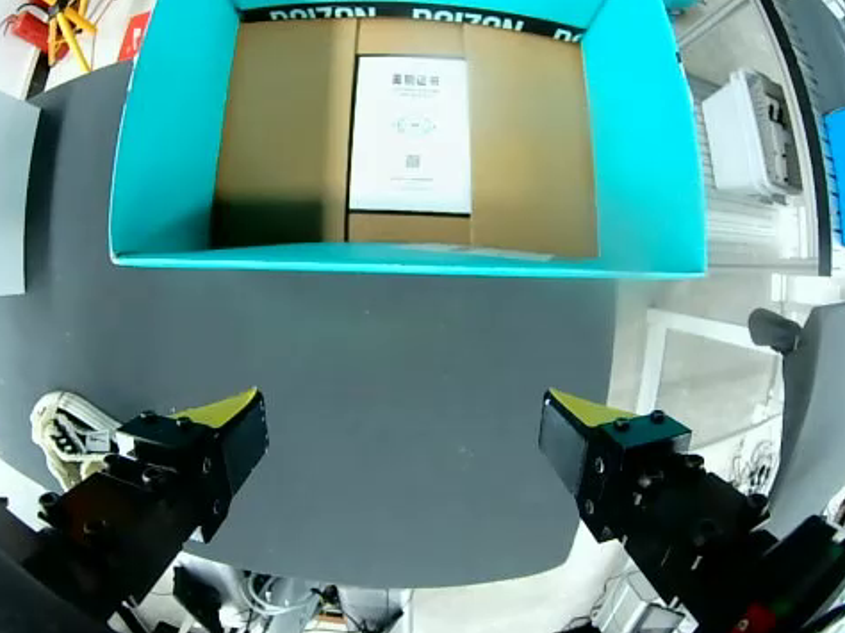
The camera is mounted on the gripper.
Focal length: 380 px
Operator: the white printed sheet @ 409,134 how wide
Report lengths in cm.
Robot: The width of the white printed sheet @ 409,134 is 11.5 cm.
